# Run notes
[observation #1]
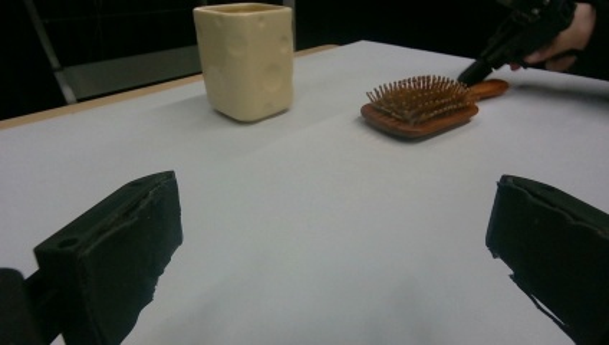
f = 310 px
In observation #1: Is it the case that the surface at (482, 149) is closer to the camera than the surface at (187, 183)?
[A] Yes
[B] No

[B] No

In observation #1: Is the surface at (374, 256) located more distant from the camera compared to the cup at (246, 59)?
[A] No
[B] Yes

[A] No

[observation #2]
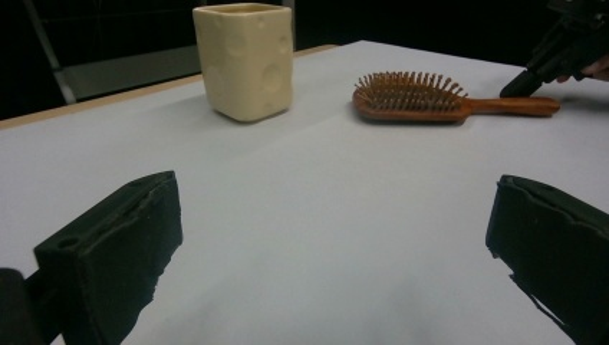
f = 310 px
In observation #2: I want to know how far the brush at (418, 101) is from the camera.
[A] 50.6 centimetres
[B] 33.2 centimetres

[B] 33.2 centimetres

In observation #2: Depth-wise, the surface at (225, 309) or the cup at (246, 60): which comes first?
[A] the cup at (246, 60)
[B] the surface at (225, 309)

[B] the surface at (225, 309)

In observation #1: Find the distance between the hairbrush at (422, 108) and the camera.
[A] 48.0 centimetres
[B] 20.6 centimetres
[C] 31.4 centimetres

[C] 31.4 centimetres

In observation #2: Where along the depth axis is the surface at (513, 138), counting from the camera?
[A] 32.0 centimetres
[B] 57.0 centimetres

[A] 32.0 centimetres

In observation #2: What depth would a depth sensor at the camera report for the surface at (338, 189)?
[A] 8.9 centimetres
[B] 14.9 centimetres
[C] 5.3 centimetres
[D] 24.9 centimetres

[D] 24.9 centimetres

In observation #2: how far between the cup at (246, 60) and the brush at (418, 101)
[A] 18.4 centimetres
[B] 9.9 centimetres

[A] 18.4 centimetres

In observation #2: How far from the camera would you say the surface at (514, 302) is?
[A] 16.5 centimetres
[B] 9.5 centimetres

[A] 16.5 centimetres

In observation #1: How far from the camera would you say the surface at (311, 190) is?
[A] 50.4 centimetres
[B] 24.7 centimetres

[B] 24.7 centimetres

